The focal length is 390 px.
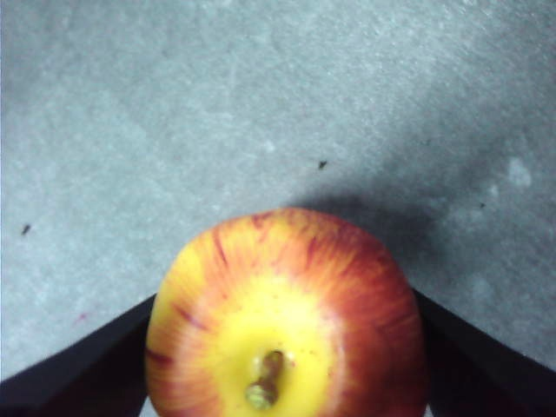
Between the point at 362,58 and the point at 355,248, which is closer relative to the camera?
the point at 355,248

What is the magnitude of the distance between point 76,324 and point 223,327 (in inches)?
3.91

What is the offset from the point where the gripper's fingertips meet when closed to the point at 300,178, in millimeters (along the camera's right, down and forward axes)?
(5, -40, 19)

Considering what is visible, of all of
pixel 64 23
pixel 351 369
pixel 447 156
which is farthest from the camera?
pixel 64 23

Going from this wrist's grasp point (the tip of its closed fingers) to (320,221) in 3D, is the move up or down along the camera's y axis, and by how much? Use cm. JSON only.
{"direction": "up", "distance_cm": 2.6}

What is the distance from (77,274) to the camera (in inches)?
5.94

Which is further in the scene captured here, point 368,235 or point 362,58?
point 362,58

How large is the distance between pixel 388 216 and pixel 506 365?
67 mm

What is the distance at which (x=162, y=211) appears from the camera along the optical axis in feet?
0.48

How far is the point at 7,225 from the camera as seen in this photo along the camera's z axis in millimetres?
156

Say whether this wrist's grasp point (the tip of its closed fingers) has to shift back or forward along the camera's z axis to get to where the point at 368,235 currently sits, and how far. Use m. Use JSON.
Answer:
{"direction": "back", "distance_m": 0.031}

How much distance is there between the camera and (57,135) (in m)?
0.15

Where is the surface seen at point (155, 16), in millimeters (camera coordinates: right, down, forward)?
(-50, -74, 152)

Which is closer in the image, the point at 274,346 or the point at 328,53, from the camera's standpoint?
the point at 274,346

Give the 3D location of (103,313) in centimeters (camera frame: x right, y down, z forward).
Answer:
(-6.8, 4.0, 14.9)

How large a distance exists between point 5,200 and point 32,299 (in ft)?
0.13

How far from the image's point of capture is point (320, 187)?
0.462 ft

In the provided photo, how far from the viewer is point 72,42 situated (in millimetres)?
156

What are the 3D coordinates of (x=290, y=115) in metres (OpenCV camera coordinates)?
(0.002, -0.034, 0.144)

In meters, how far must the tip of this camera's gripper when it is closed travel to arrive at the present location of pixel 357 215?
0.04

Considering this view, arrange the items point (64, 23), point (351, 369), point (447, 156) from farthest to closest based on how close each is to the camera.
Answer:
point (64, 23), point (447, 156), point (351, 369)

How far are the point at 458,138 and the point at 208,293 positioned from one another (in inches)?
4.03

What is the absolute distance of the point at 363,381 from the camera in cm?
7.5

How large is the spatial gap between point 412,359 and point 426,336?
0.067 feet

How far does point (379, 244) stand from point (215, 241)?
0.125 feet

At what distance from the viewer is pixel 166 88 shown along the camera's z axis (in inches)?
5.91

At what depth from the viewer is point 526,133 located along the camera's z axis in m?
0.13
